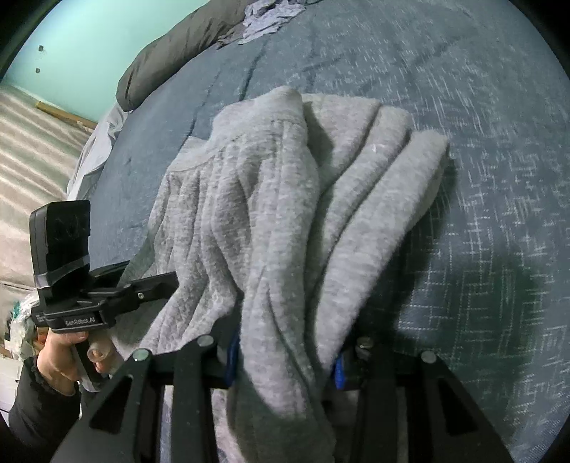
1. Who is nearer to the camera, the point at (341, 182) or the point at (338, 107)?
The point at (341, 182) is the nearer one.
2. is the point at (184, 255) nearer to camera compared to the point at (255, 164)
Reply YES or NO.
NO
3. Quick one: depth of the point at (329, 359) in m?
Somewhere near 0.077 m.
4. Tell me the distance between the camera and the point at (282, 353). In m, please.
About 0.075 m from the camera.
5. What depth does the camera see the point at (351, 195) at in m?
Depth: 0.092 m.
